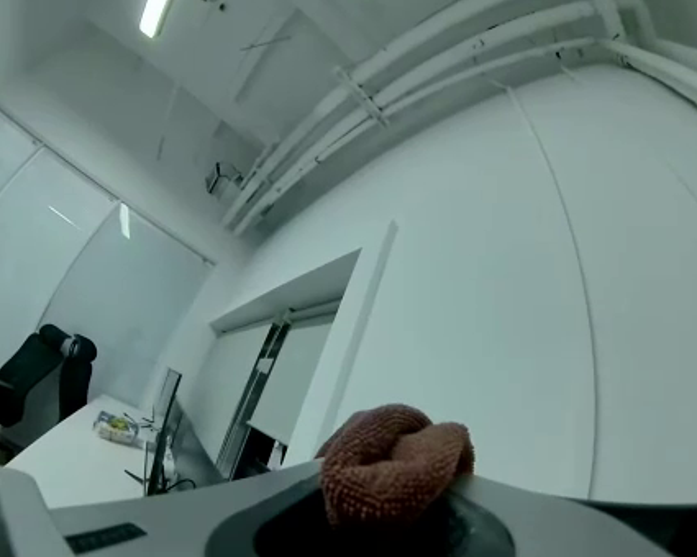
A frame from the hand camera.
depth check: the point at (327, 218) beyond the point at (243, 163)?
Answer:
No.
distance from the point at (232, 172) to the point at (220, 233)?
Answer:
0.66 metres.
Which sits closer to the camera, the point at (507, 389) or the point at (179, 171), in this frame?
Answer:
The point at (507, 389).
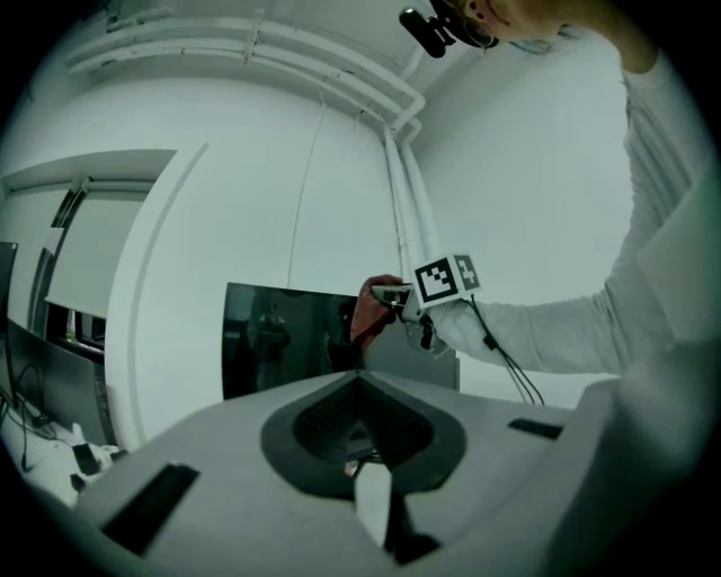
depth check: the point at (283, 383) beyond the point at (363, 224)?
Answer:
No.
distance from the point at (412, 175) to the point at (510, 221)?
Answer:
0.74 metres.
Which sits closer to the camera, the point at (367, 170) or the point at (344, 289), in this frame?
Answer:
The point at (344, 289).
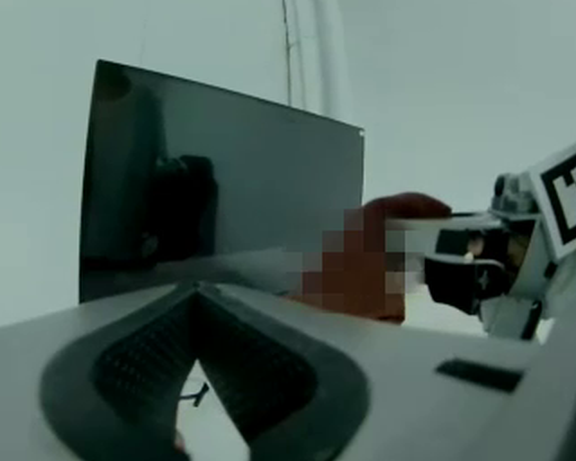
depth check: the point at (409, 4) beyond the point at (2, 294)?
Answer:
Yes.
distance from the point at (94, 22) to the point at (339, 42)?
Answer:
0.88 metres.
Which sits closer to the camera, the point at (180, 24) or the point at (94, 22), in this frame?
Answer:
The point at (94, 22).
